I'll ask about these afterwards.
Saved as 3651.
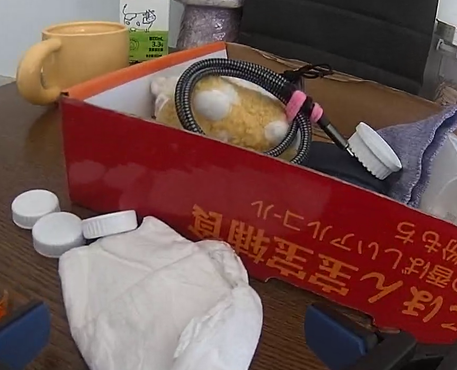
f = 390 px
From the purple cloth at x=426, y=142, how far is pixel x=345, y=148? 5.4 centimetres.
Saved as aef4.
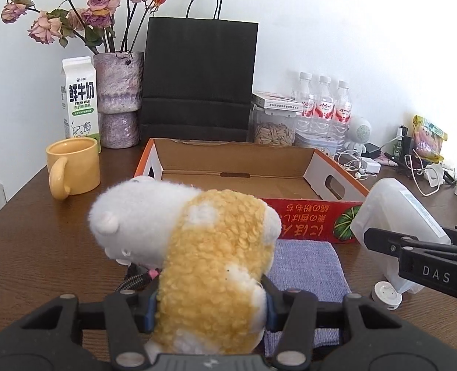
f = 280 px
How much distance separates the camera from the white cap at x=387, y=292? 26.5 centimetres.
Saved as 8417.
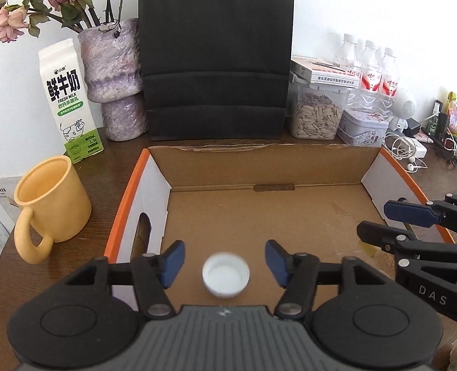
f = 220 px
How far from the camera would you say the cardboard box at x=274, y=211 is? 27.0 centimetres.
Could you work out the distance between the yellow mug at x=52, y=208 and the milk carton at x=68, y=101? 21.1 centimetres.
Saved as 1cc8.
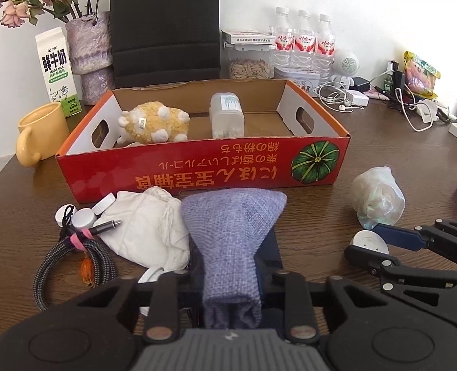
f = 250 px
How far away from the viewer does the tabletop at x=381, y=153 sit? 36.7 centimetres.
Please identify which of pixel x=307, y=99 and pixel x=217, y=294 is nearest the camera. Pixel x=217, y=294.
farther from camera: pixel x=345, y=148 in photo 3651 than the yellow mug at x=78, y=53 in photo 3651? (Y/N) N.
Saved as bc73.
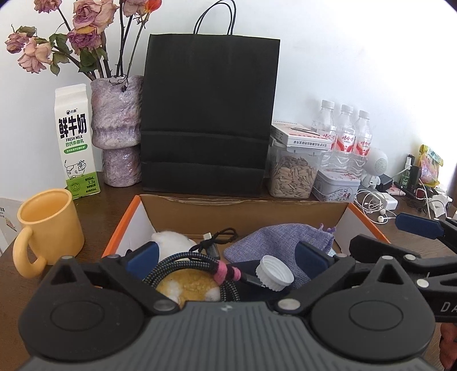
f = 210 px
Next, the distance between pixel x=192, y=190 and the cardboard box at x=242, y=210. 17.7 centimetres.
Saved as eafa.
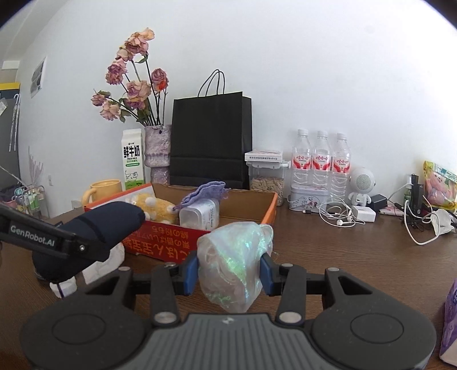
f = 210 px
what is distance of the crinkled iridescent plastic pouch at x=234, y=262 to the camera 11.7 centimetres.
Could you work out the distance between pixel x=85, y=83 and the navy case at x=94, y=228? 124.4 centimetres.
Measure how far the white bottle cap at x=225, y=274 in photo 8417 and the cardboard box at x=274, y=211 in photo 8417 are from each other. 11.1 centimetres.
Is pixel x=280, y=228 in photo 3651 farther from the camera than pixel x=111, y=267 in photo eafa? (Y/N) N.
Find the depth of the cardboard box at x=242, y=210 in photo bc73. 29.3 centimetres.
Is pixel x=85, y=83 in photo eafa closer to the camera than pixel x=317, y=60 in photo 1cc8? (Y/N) N.
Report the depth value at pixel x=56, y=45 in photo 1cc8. 38.4 centimetres.
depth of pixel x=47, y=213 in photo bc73 24.3 centimetres.
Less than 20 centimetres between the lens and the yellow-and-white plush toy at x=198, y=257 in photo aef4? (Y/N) Y.
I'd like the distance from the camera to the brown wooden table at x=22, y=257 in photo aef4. 26.0 centimetres.
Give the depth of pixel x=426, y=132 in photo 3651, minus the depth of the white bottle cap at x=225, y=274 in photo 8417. 4.2 centimetres.
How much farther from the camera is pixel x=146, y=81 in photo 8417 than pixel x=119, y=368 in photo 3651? 20.7 centimetres.
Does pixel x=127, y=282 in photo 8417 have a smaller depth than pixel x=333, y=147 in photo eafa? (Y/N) Y.
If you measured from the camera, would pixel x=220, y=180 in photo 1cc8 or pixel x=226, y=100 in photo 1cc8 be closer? Pixel x=220, y=180 in photo 1cc8.
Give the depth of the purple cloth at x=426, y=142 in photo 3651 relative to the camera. 22.3 centimetres.
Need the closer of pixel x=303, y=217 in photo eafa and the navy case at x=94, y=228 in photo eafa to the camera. The navy case at x=94, y=228 in photo eafa.
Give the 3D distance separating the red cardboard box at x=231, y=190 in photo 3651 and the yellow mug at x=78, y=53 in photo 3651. 25.8 centimetres.
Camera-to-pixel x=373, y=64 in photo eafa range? 45.8 centimetres.
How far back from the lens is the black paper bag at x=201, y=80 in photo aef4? 59.6 centimetres.
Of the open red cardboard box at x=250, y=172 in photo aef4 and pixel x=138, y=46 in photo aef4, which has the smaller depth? The open red cardboard box at x=250, y=172 in photo aef4.
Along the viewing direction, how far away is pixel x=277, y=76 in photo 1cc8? 54.9 centimetres.
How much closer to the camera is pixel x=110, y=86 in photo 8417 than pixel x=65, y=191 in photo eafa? 86.0 centimetres.
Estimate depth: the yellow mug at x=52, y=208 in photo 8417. 19.3 centimetres.
